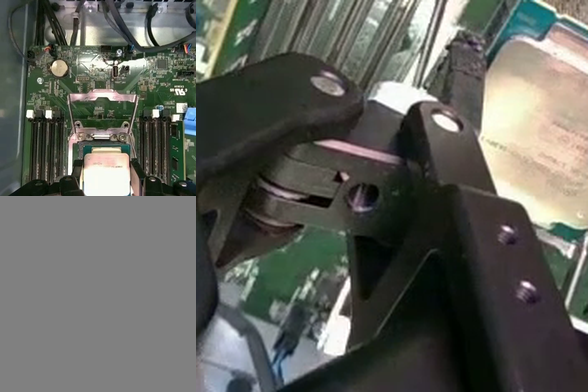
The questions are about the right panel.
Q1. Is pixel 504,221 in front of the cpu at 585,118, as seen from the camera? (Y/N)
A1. Y

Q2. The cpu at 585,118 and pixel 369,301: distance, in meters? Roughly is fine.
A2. 0.07 m

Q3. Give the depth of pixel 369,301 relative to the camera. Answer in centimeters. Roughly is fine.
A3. 10 cm

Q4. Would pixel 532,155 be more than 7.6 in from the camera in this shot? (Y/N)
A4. N

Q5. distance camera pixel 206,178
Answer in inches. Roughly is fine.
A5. 3 in

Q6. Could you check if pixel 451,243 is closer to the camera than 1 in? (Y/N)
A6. N

